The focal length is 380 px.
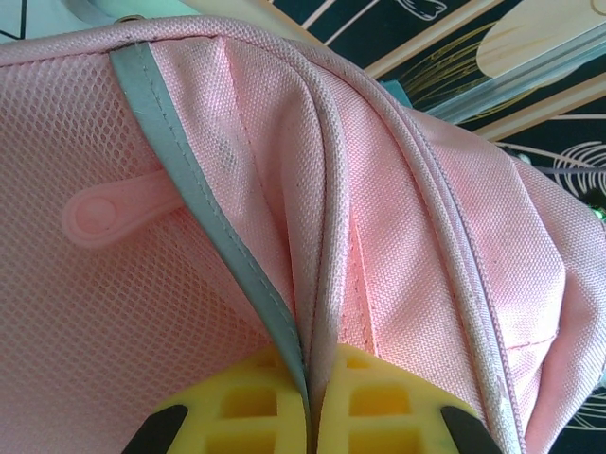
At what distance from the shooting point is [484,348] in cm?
9.8

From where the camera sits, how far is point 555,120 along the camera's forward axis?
0.737 metres

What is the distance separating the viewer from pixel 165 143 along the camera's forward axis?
3.61 inches

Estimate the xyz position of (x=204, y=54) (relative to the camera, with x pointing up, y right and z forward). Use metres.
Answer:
(0.046, -0.025, 0.098)

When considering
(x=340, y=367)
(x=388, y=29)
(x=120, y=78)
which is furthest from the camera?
(x=388, y=29)

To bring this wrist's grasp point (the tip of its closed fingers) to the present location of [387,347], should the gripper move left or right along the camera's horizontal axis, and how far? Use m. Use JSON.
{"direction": "right", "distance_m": 0.021}

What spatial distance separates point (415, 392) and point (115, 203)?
0.084 metres

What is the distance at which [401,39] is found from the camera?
2.049 feet

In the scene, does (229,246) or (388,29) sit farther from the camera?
(388,29)

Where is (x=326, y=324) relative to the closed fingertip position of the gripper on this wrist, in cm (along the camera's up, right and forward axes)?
(1.5, 0.4, -1.8)

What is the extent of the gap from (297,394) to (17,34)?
0.448m

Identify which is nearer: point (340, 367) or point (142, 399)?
point (340, 367)

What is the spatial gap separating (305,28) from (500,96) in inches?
18.82

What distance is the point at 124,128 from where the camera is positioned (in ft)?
0.316

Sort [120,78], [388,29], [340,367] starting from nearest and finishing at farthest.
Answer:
[340,367] < [120,78] < [388,29]

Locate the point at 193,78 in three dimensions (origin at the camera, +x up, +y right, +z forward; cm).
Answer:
(3.9, -2.8, 9.7)

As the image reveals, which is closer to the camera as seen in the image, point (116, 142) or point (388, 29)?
point (116, 142)

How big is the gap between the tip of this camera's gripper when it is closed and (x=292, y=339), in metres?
0.021

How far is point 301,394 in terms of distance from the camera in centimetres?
6.7

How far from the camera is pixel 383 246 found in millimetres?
103

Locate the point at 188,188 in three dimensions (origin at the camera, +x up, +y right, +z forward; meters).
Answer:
(0.010, -0.027, 0.089)

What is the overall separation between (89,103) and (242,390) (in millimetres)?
82

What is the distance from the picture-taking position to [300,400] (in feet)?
0.215

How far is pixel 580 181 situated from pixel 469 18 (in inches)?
14.67

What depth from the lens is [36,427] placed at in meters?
0.098

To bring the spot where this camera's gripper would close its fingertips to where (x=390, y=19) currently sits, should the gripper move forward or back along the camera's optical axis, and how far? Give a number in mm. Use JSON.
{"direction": "forward", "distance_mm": 486}

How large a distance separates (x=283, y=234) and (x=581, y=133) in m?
0.836
